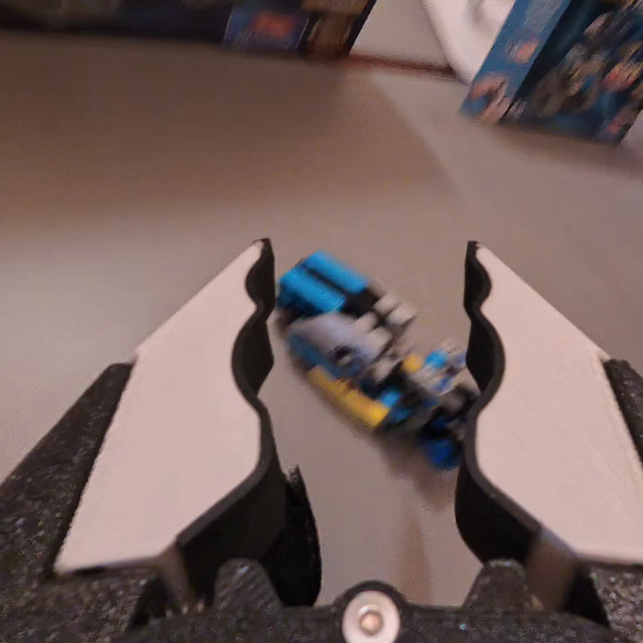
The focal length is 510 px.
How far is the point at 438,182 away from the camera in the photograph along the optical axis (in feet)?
1.096

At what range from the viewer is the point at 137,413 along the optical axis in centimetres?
8.5

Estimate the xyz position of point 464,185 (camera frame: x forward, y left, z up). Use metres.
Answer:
(0.342, -0.103, 0.097)

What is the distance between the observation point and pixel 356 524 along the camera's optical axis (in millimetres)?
211

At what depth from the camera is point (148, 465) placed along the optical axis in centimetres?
7.7

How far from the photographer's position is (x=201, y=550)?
68 millimetres

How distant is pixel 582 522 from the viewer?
0.063 meters

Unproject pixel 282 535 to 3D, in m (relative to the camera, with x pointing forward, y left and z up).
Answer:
(0.200, 0.012, -0.080)

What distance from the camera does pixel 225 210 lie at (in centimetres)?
26.8

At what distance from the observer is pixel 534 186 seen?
0.368 meters

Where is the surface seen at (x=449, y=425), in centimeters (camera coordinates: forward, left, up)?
(20.8, -5.5, -4.2)

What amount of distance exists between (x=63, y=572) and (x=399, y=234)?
26.0 cm

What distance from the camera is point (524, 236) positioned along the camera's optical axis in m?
0.336
